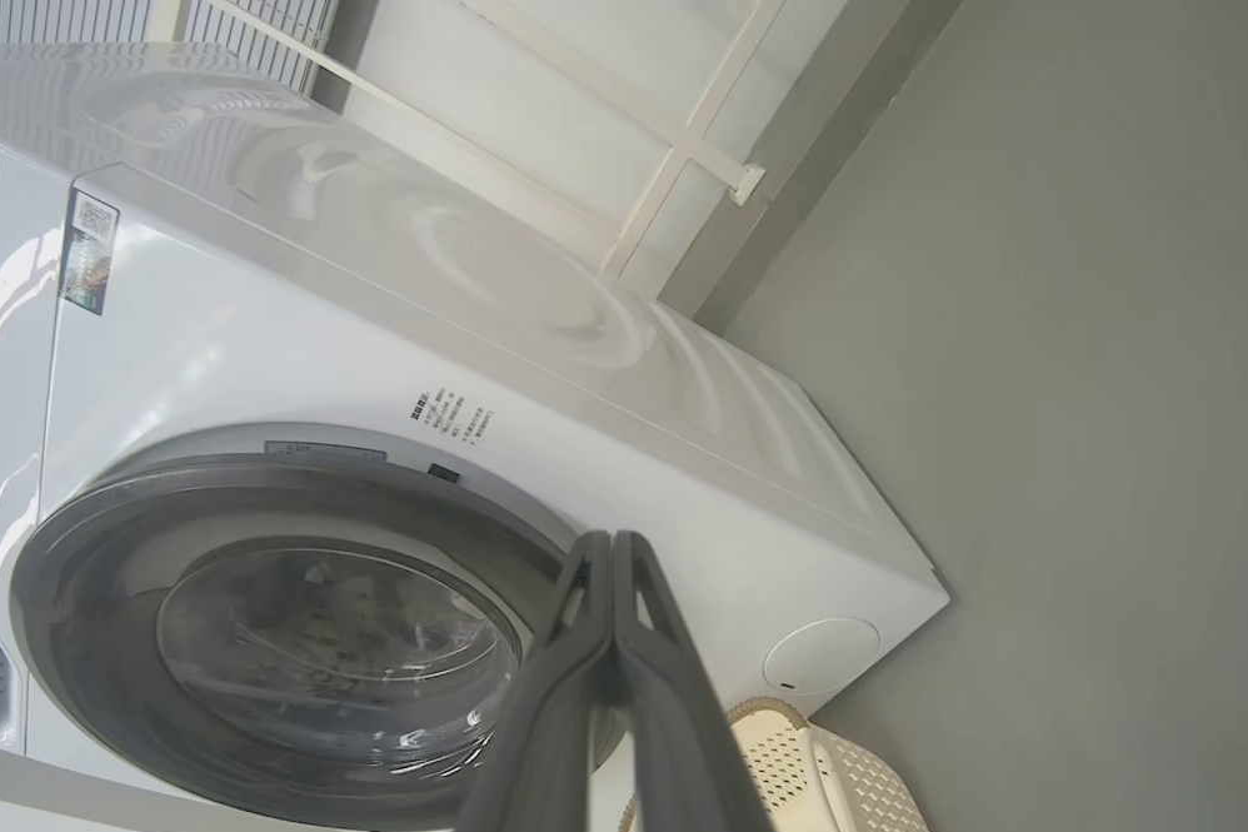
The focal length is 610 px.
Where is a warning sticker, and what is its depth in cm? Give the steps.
Location: (454, 414)
Edges: (418, 398), (486, 430)
Apparent span = √((486 − 418)² + (430 − 398)²) = 75 px
True span ≈ 4.5 cm
Depth = focal length × true span ÷ apparent span = 610 × 4.5 ÷ 75 = 36.6 cm
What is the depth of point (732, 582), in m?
0.468
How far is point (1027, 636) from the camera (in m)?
0.453
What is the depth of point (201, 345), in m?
0.348
